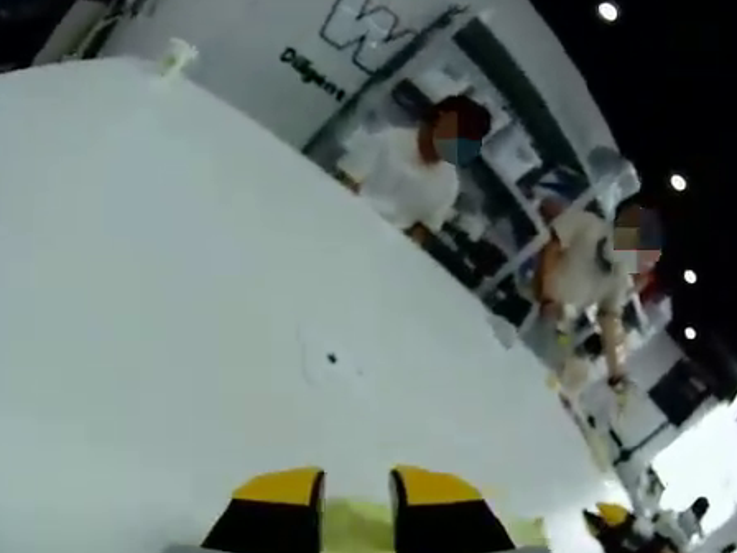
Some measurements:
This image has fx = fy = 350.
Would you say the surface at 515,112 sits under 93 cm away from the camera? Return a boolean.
false
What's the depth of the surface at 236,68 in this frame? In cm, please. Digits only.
186.8
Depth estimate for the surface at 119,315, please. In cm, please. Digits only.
16.2
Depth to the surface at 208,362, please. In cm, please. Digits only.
19.1
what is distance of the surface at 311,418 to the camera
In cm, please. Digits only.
22.0
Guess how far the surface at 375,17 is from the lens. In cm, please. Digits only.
185.3
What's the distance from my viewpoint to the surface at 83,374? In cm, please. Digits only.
12.1
